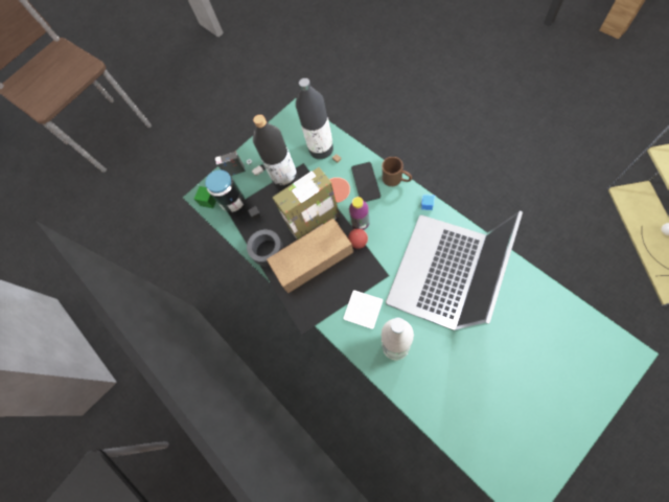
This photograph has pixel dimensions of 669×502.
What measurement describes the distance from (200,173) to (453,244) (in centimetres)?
160.0

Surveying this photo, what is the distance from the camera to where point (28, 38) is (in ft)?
6.673

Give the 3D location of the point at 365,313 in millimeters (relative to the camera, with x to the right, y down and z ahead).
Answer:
(90, 183, 1162)

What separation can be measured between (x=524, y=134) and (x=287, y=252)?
1.574m

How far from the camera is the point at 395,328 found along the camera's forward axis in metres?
0.843

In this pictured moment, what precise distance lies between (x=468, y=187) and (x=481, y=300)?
3.741 ft

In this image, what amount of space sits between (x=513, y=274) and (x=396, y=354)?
1.464ft

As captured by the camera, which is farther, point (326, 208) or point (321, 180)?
point (326, 208)

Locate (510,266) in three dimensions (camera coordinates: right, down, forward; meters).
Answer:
(0.519, 0.045, 1.167)

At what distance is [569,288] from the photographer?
69.49 inches

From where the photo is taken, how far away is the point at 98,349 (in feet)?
6.343

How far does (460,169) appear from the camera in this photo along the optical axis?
2056 mm

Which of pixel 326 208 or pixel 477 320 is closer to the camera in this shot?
pixel 477 320

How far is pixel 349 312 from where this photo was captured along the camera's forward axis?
1169 millimetres

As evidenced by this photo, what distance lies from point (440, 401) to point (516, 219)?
51.7cm

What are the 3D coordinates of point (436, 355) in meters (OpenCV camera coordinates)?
(0.283, 0.289, 1.100)

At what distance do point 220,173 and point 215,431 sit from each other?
75.3cm

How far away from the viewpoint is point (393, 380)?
1.089 metres

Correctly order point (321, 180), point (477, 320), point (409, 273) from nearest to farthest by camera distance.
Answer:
point (477, 320)
point (321, 180)
point (409, 273)

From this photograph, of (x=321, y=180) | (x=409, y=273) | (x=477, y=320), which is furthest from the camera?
(x=409, y=273)

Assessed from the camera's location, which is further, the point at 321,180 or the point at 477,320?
the point at 321,180

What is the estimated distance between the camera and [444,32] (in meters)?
2.423

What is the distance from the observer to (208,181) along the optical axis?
1.248 m
